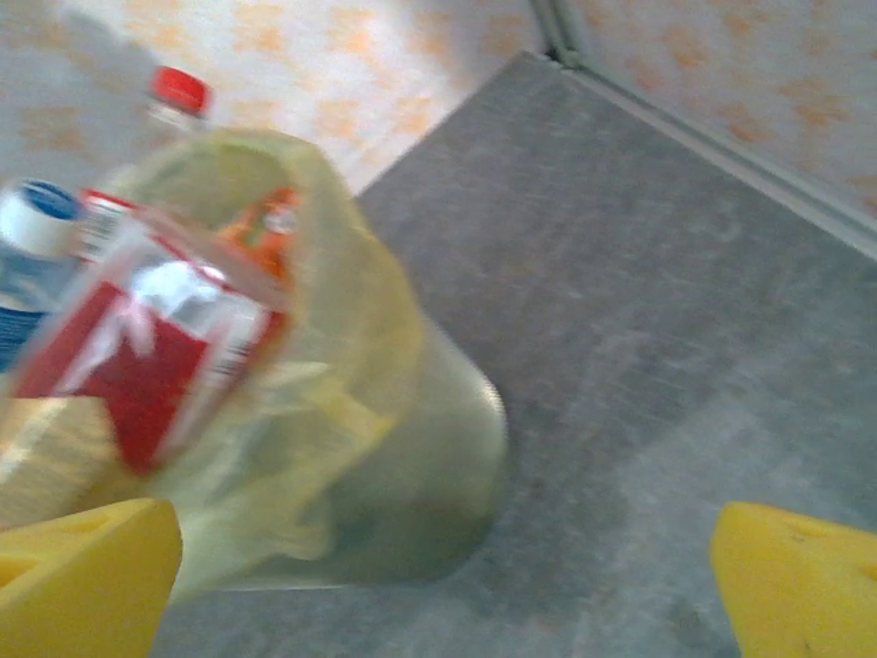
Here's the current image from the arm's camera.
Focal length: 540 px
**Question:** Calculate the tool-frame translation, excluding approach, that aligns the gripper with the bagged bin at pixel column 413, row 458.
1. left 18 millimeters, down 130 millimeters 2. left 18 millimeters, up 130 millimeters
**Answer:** 1.

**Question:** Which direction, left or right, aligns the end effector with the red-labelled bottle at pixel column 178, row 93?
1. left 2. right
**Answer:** 1.

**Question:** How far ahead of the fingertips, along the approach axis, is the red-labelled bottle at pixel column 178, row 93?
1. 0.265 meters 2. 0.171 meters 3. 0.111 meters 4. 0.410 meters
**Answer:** 1.

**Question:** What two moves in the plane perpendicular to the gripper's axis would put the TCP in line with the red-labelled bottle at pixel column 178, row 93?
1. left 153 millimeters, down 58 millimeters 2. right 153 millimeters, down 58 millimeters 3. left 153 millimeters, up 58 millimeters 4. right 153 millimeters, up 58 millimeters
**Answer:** 3.

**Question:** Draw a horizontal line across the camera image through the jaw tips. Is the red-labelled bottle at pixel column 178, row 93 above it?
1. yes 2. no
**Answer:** 1.

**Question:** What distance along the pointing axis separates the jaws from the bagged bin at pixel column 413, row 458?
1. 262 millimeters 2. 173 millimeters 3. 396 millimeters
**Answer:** 2.

